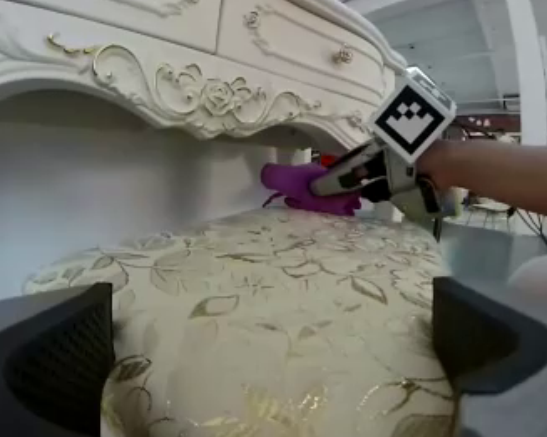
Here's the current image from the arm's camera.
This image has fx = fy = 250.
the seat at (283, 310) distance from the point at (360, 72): 42 cm
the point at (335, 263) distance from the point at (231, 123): 19 cm
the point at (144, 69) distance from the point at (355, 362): 26 cm
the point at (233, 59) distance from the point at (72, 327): 29 cm
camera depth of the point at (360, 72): 38 cm
